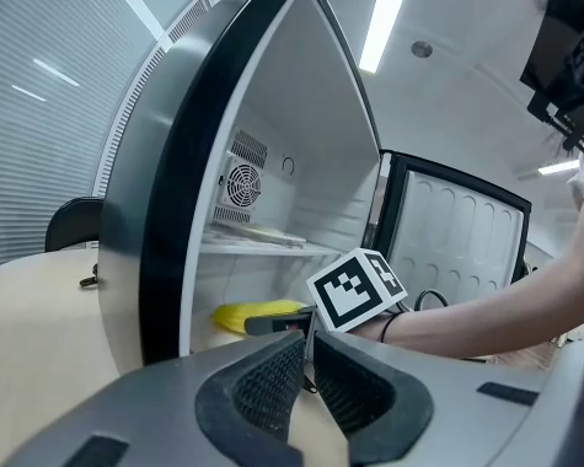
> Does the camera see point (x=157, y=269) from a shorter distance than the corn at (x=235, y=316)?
Yes
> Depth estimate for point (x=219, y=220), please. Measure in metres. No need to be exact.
0.33 metres
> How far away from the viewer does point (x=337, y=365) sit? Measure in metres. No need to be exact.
0.08 metres
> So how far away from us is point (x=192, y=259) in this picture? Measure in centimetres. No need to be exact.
9 centimetres
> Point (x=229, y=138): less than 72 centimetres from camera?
Yes
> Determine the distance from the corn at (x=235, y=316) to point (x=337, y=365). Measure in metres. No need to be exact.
0.23 metres
